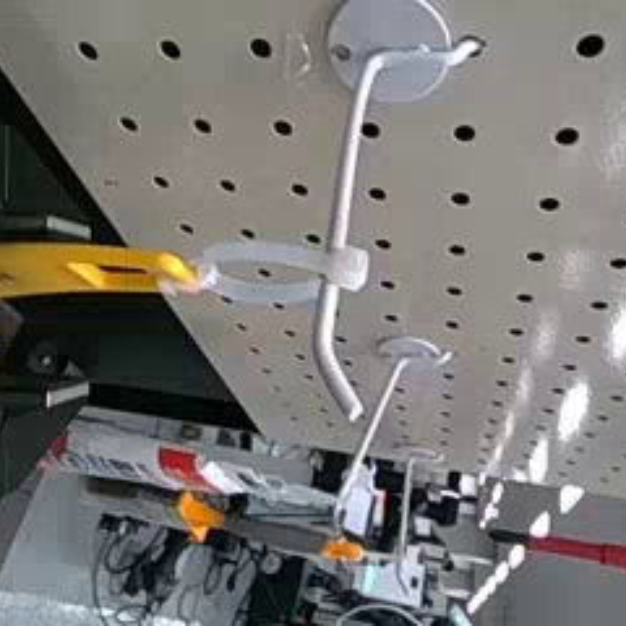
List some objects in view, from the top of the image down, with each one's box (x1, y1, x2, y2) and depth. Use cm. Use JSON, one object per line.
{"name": "metal pegboard hook", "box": [313, 0, 483, 423], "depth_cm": 14.7}
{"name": "metal pegboard hook", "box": [334, 336, 451, 535], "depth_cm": 29.7}
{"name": "metal pegboard hook", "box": [394, 446, 446, 595], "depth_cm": 44.1}

